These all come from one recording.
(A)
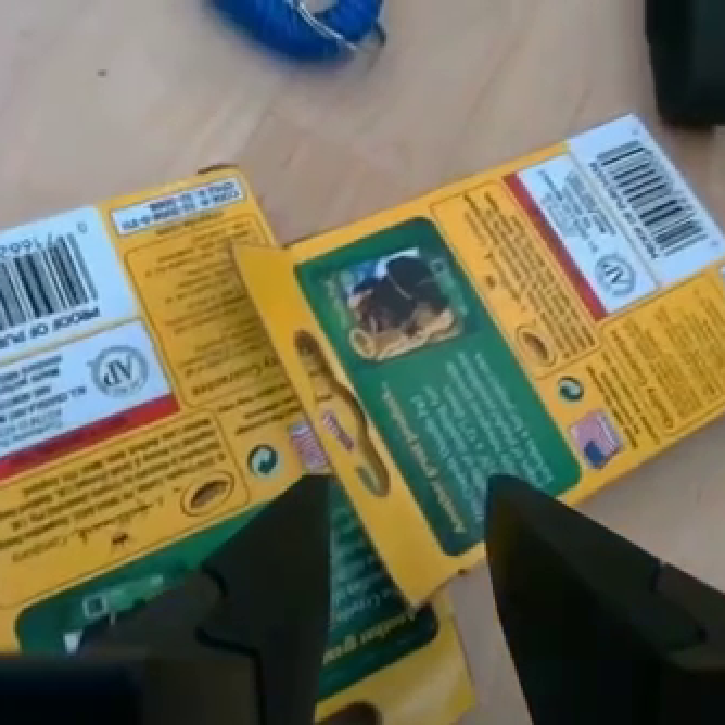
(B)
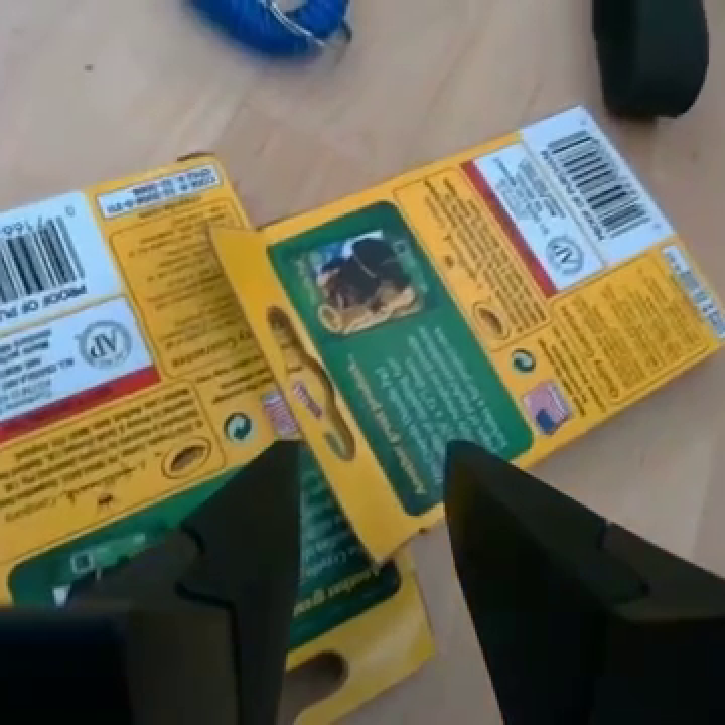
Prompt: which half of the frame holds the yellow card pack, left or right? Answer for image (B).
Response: right

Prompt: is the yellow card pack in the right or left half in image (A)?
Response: right

